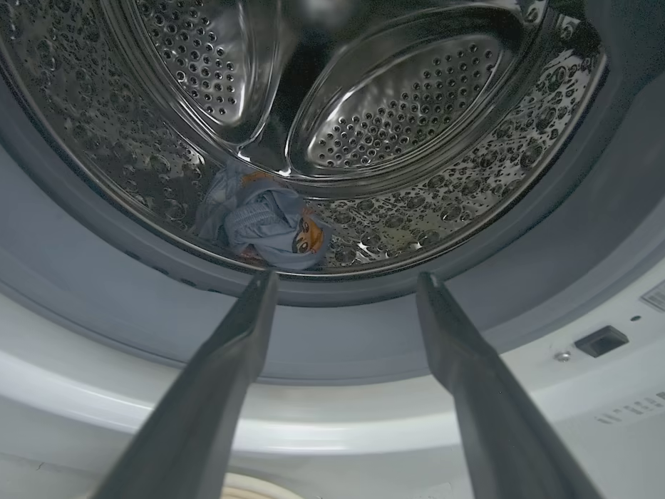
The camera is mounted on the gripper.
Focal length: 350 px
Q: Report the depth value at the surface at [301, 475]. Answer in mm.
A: approx. 301 mm
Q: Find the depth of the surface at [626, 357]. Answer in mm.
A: approx. 169 mm
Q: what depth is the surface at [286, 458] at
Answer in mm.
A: approx. 279 mm
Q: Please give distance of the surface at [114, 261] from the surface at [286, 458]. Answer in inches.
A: approx. 7.7 in
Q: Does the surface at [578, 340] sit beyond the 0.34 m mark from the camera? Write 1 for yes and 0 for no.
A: 0
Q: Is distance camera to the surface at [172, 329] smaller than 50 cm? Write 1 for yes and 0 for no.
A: 1
